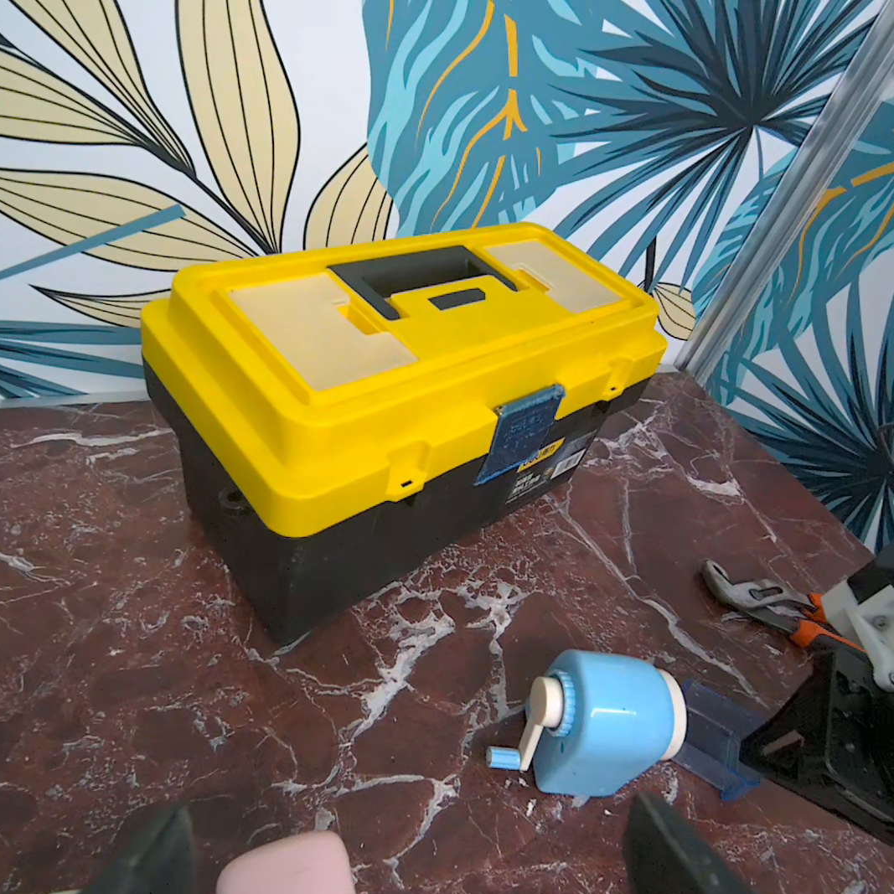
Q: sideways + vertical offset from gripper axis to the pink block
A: 5.0 cm to the left, 14.5 cm down.
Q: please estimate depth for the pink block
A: 22.5 cm.
